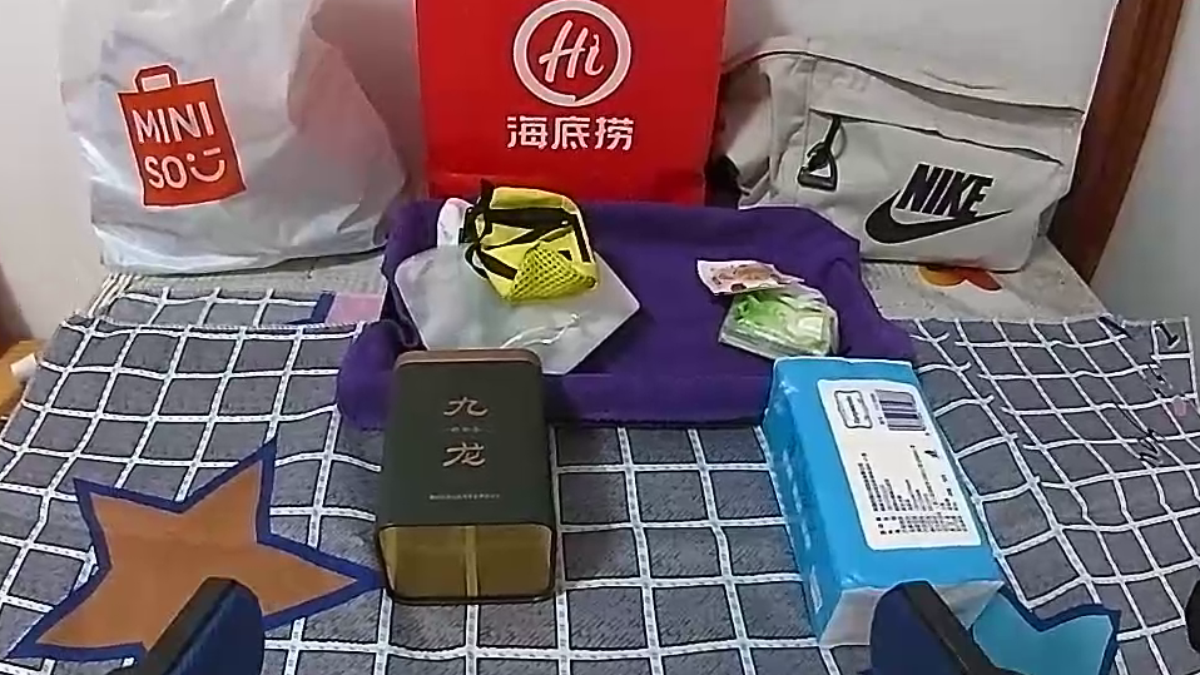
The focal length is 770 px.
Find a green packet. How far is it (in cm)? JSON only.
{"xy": [775, 318], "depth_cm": 50.6}
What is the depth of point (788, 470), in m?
0.402
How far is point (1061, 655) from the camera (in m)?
0.328
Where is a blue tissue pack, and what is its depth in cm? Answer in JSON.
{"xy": [882, 481], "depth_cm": 35.5}
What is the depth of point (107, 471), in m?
0.397
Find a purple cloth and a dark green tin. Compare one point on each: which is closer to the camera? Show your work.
Purple cloth: at (682, 306), depth ≈ 55.0 cm
Dark green tin: at (469, 475), depth ≈ 34.1 cm
Depths: 34.1 < 55.0
Closer to the camera: dark green tin
